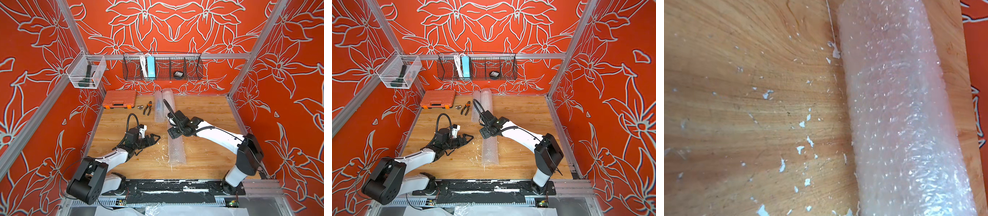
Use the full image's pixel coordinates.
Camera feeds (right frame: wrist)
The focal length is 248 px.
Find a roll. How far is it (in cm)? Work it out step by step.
Pixel: (901, 140)
Opposite edges: (857, 178), (965, 164)
Apparent size = √((965 - 857)² + (178 - 164)²) = 109 px
True size ≈ 9.1 cm
Distance = focal length · true size / apparent size = 248 · 9.1 / 109 = 20.7 cm
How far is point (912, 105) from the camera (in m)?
0.198
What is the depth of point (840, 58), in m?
0.225
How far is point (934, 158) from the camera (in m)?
0.192
